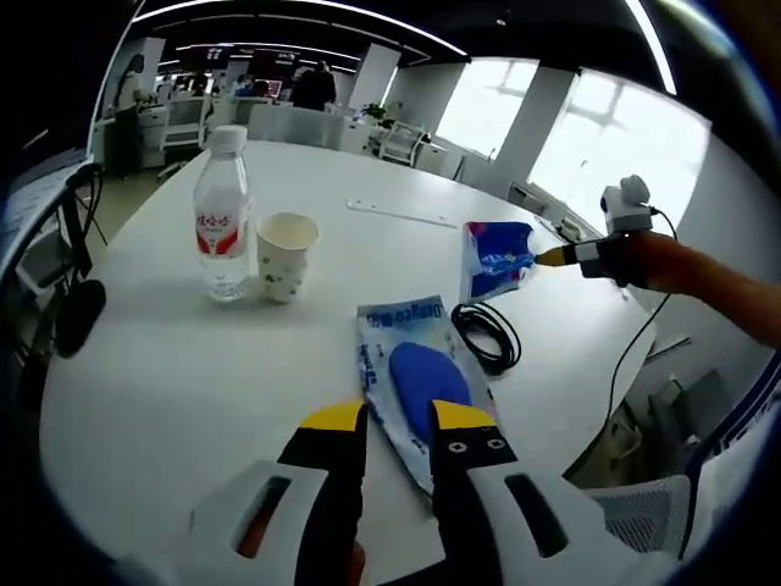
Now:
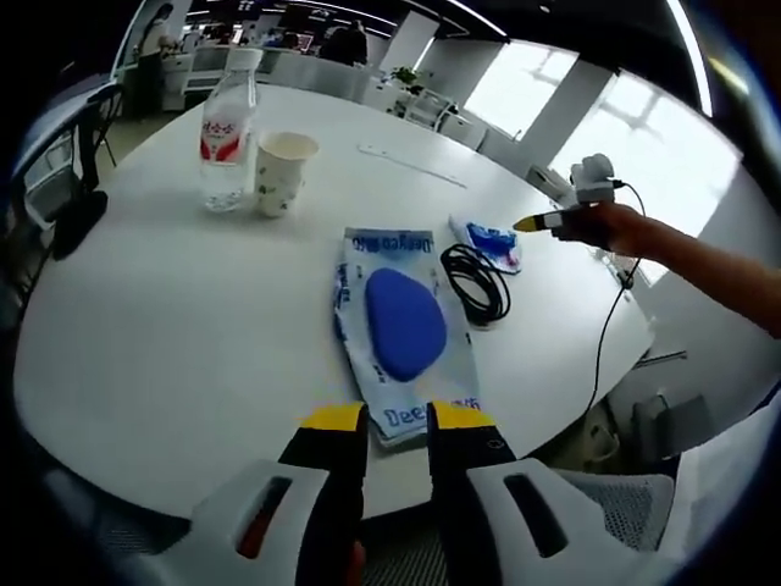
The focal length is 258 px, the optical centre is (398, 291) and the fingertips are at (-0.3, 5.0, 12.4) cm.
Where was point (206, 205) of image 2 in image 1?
[210, 295]
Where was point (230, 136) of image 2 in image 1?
[227, 228]
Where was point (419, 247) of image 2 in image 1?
[430, 313]
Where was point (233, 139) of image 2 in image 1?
[232, 232]
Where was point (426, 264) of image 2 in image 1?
[440, 329]
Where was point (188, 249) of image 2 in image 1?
[203, 347]
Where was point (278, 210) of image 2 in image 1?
[288, 296]
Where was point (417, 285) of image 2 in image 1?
[436, 352]
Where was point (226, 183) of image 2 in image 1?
[228, 273]
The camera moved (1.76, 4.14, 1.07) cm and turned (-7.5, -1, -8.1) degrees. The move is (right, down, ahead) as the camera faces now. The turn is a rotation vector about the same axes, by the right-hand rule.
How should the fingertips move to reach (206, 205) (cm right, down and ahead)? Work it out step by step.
In image 1: (210, 295)
Lens distortion: too large to triangulate
Depth ≈ 21.2 cm
Right of the camera ≈ -20.9 cm
Down from the camera ≈ -9.3 cm
Offset = (right, down, depth) - fingertips = (-20.9, -9.3, 21.2) - (-0.3, 5.0, 12.4) = (-20.6, -14.3, 8.8) cm
Would the fingertips close on that exact spot? no
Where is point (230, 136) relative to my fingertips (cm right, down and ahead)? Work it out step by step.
In image 1: (227, 228)
Lens distortion: too large to triangulate
Depth ≈ 16.1 cm
Right of the camera ≈ -14.9 cm
Down from the camera ≈ -13.7 cm
Offset = (right, down, depth) - fingertips = (-14.9, -13.7, 16.1) - (-0.3, 5.0, 12.4) = (-14.6, -18.7, 3.7) cm
Would the fingertips close on that exact spot? no
